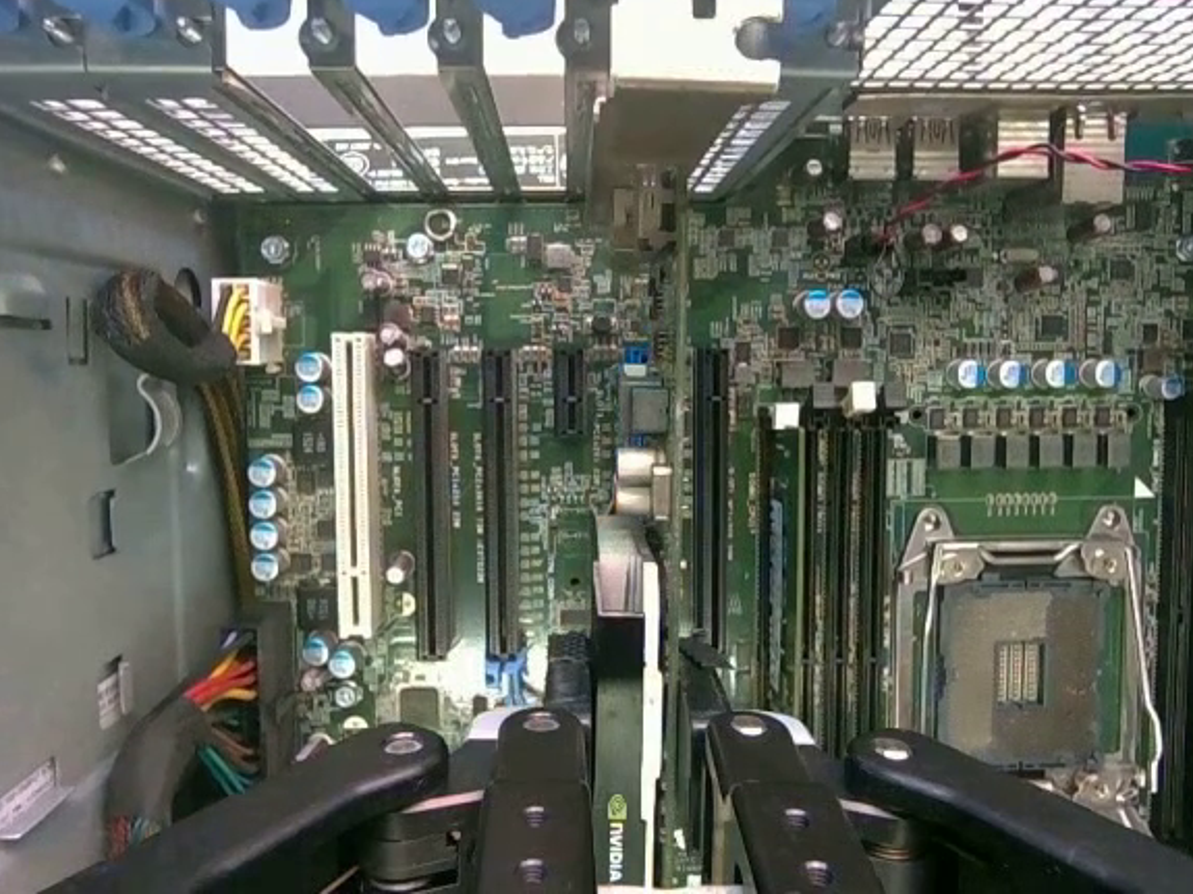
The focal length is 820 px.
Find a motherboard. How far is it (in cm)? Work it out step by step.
Position in the image: (876, 436)
Opposite edges: (254, 546), (1177, 482)
Span in the image = √((1177 − 254)² + (546 − 482)²) = 925 px
True span ≈ 27.4 cm
Distance = focal length × true span / span in the image = 820 × 27.4 / 925 = 24.3 cm
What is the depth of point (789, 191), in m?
0.24
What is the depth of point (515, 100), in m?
0.15
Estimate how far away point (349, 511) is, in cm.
22.9
